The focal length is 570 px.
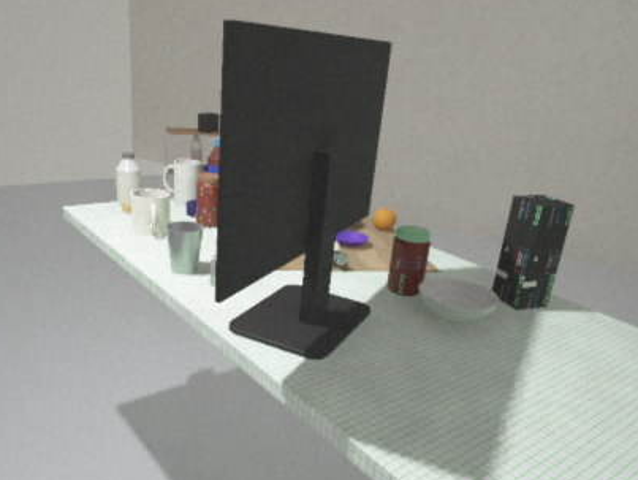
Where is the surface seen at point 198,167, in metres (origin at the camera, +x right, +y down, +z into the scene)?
(-0.317, -0.191, 1.490)

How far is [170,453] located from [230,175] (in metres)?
1.584

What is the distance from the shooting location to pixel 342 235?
135.2 cm

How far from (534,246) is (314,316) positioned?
0.418 m

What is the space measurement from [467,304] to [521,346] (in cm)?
14.0

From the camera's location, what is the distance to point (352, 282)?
3.624ft

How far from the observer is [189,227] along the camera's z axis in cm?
108.7

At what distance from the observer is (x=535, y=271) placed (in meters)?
1.041

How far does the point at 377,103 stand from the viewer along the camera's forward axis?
101.4 cm

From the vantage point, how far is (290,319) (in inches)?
35.62

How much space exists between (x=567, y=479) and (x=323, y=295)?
42.3 centimetres

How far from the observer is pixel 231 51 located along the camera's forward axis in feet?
1.928

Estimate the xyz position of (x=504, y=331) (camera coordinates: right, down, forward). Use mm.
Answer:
(309, 154, 963)

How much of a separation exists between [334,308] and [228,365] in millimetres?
1675

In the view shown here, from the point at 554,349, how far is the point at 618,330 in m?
0.175

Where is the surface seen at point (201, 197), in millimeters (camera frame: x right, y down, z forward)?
(-274, -99, 1320)

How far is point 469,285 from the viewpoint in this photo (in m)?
1.052

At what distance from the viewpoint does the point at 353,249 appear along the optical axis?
1.296 m
